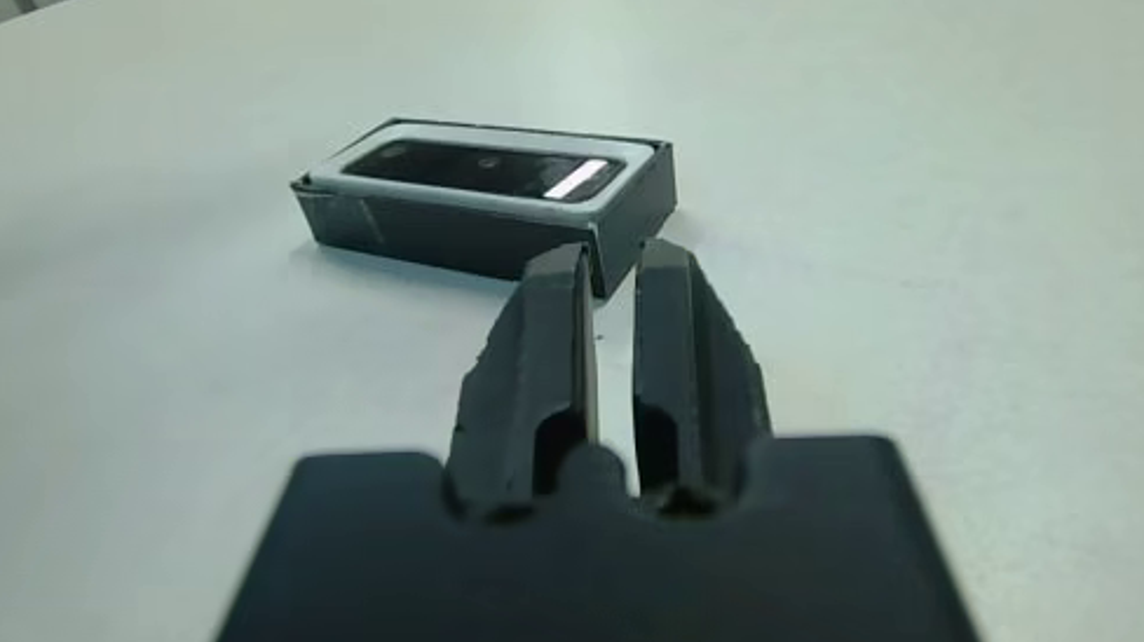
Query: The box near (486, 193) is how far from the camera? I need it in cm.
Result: 19.0 centimeters
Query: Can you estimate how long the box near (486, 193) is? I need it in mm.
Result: 113 millimeters
